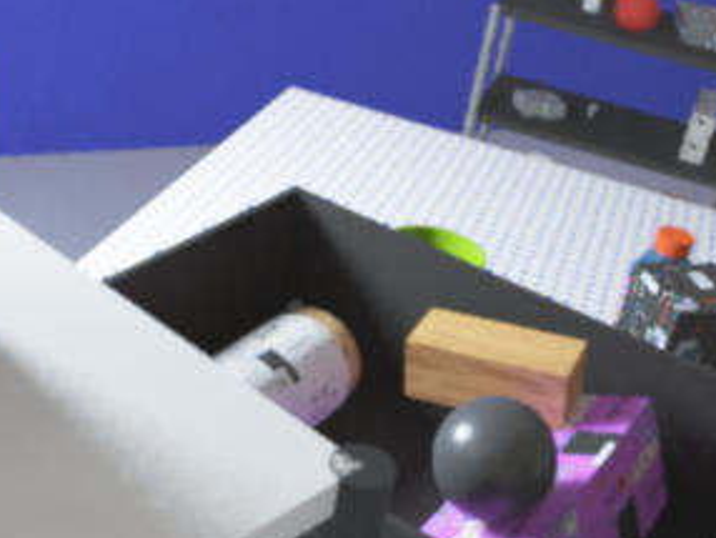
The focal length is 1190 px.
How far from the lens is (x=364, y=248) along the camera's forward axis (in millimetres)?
836

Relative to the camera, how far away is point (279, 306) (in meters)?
0.90

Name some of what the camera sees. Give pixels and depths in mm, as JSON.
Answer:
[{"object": "ball", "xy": [494, 459], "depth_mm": 589}, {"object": "block", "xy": [494, 364], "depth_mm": 710}]

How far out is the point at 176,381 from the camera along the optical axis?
1.121 feet

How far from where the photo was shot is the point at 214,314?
0.82 metres

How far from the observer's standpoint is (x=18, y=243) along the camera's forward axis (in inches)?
15.46

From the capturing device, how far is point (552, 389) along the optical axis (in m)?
0.70

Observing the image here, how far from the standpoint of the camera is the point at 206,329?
0.82 m
